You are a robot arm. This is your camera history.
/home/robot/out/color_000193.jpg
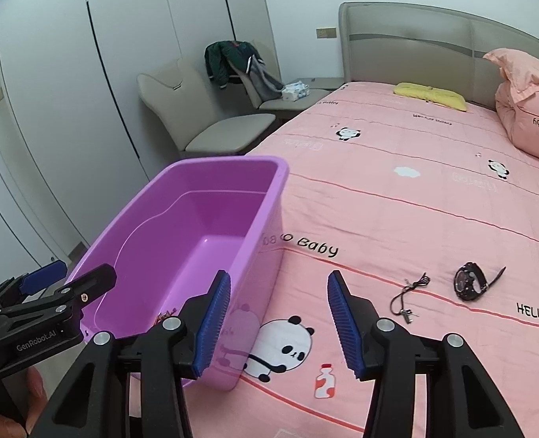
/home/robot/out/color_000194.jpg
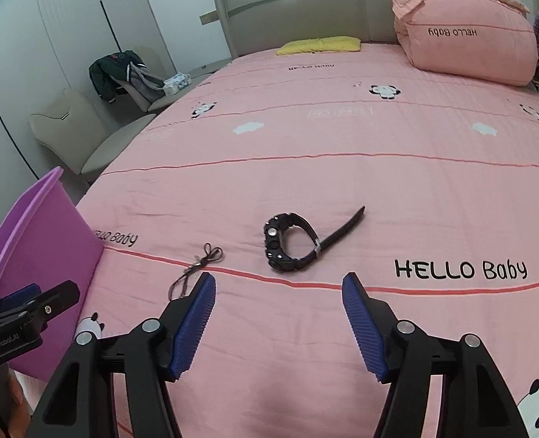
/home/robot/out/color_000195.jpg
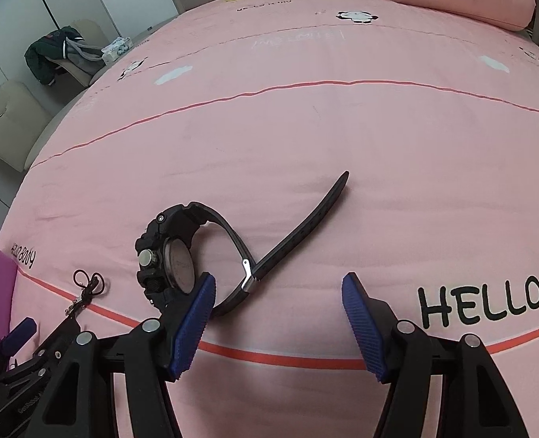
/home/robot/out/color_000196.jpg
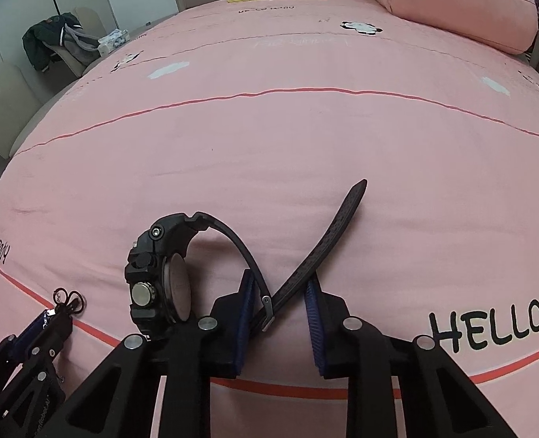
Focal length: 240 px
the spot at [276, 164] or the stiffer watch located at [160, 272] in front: The stiffer watch located at [160, 272].
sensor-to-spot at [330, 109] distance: 195 mm.
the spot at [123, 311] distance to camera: 121 mm.
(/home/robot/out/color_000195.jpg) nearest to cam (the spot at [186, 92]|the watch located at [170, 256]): The watch located at [170, 256].
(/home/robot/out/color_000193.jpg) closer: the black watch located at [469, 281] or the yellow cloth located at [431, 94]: The black watch.
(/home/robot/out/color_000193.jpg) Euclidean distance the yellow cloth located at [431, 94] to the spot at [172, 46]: 1556 mm.
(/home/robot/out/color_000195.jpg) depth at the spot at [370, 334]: 74 mm.
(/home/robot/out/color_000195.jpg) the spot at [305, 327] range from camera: 116 mm.
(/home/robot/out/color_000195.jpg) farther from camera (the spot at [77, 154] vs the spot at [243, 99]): The spot at [77, 154].
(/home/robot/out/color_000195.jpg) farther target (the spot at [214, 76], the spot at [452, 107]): The spot at [214, 76].
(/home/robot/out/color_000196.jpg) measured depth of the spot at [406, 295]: 105 mm.
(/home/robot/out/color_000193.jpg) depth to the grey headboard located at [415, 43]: 1019 mm.
